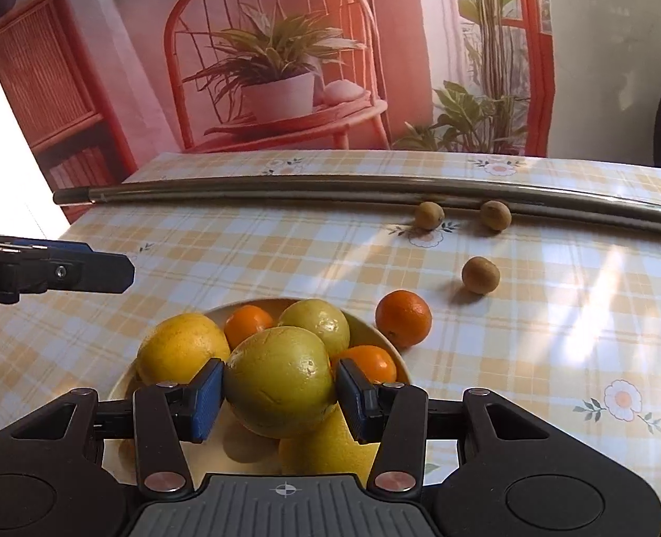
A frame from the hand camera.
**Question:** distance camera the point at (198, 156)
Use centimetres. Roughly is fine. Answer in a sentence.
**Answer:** The depth of the point at (198, 156) is 61 cm.

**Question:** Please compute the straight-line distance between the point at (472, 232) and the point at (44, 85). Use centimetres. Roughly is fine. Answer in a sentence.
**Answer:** Measured point to point, the point at (472, 232) and the point at (44, 85) are 75 cm apart.

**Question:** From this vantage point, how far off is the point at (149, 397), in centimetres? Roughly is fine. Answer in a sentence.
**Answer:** Seen from the camera, the point at (149, 397) lies at a depth of 8 cm.

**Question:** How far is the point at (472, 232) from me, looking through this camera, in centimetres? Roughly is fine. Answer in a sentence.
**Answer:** Measured from the camera, the point at (472, 232) is 34 cm away.

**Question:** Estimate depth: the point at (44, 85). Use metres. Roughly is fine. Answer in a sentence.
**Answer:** The depth of the point at (44, 85) is 0.53 m.

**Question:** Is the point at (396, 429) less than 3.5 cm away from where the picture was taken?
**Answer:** No

